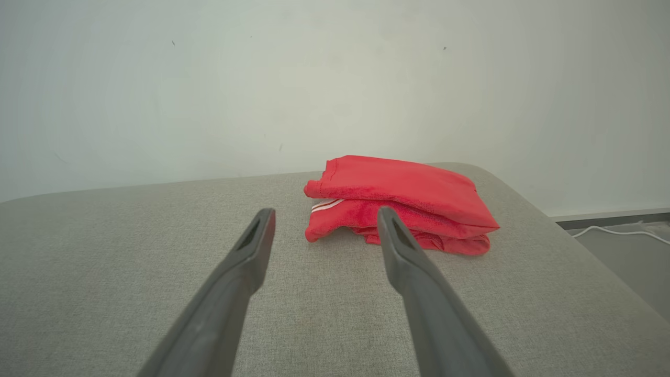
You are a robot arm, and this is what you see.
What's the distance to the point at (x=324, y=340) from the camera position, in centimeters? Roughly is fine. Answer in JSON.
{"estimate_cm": 22}

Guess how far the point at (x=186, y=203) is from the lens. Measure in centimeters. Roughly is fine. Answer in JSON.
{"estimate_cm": 40}

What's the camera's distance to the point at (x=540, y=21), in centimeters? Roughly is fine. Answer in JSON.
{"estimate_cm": 52}

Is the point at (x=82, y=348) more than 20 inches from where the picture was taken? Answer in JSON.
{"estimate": false}

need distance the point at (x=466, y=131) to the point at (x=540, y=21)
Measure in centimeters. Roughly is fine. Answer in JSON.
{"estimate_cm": 26}

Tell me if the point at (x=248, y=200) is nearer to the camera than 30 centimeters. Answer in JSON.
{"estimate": false}

